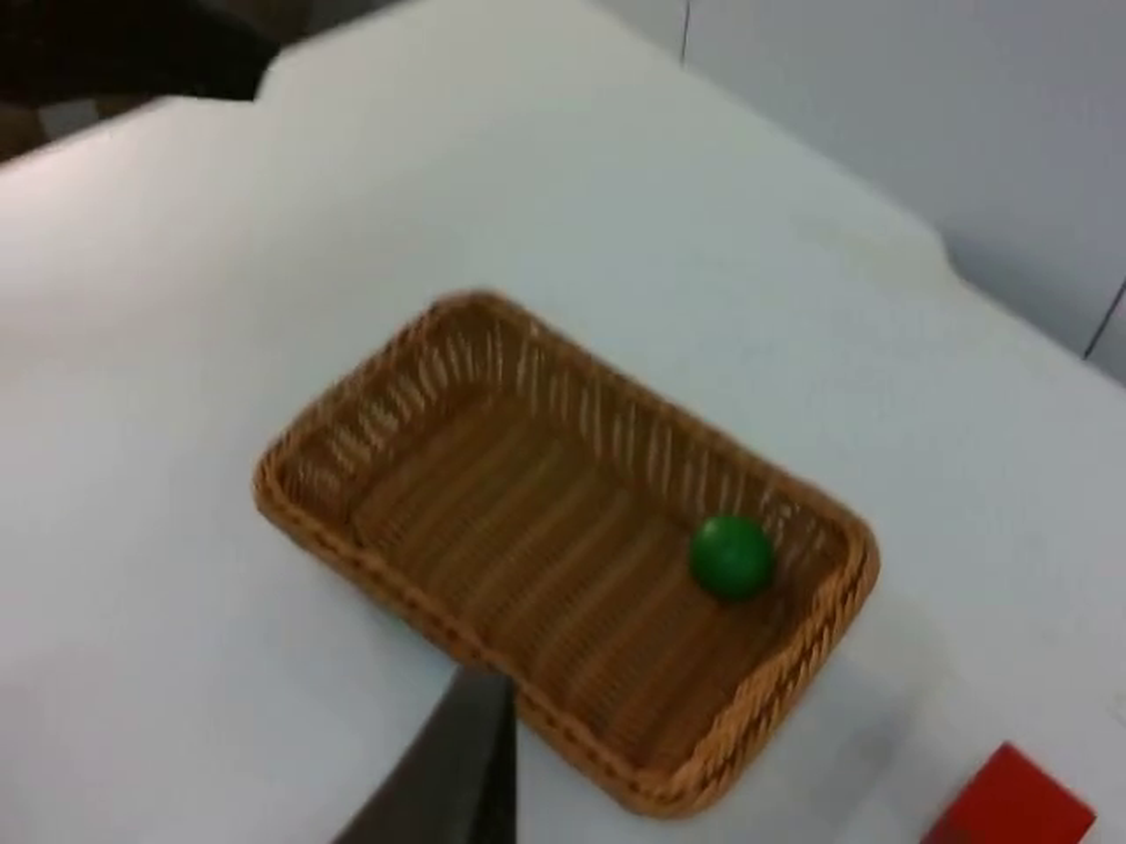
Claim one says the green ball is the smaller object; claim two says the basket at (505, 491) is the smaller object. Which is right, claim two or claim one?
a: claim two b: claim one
b: claim one
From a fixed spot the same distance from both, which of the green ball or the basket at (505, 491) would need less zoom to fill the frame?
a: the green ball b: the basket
b: the basket
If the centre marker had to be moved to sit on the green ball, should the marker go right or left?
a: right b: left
a: right
